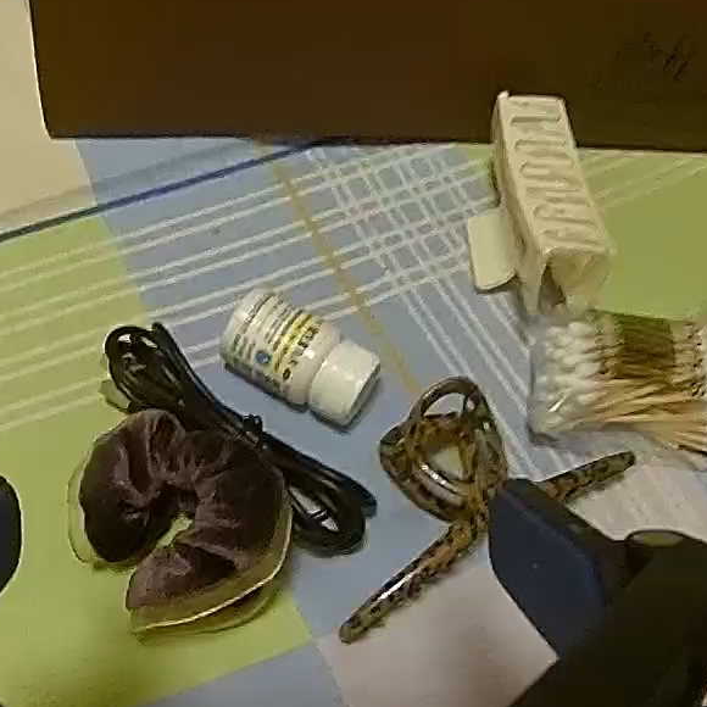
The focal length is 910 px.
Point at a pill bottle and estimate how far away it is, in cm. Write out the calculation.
Pixel: (301, 356)
Edge pixels: (229, 317), (368, 398)
Apparent size = √((368 − 229)² + (398 − 317)²) = 161 px
Real size ≈ 4.9 cm
Distance = focal length × real size / apparent size = 910 × 4.9 / 161 = 27.7 cm
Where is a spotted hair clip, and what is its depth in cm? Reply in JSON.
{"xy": [445, 472], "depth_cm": 26.9}
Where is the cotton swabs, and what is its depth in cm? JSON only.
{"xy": [634, 374], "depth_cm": 27.6}
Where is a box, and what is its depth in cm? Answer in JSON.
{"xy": [396, 33], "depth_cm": 30.7}
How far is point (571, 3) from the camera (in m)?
0.297
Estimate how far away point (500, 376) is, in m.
0.302
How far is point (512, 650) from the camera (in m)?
0.244
